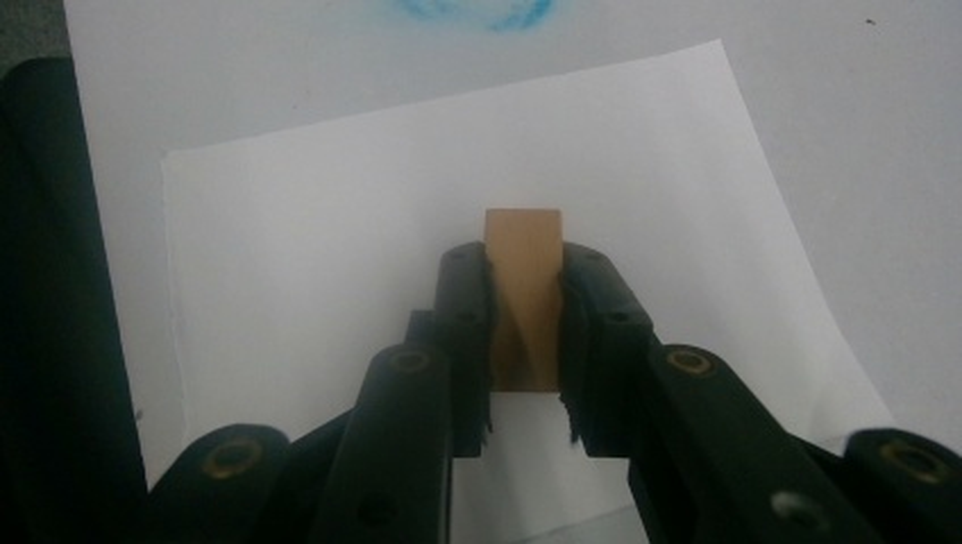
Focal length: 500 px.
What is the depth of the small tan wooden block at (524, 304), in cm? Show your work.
True size ≈ 3.4 cm
Endpoints: (524, 209), (524, 391)
Size in the image = 391 - 209 = 182 px
Depth = focal length * true size / size in the image = 500 * 3.4 / 182 = 9.3 cm
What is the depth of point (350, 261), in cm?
11.6
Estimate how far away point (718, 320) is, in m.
0.12
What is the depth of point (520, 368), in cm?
9.2
